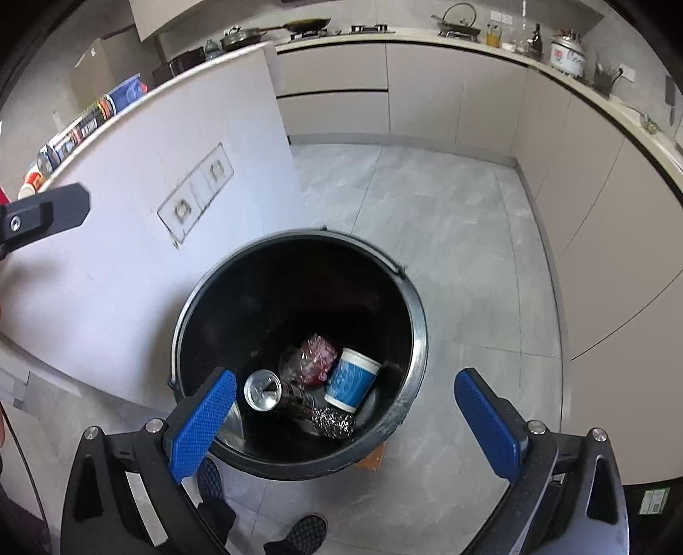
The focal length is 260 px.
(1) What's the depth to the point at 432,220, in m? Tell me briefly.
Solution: Maybe 1.17 m.
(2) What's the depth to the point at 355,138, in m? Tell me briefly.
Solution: Maybe 1.58 m.
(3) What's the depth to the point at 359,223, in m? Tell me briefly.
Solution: Maybe 1.20 m.
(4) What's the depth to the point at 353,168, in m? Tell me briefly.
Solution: Maybe 1.46 m.
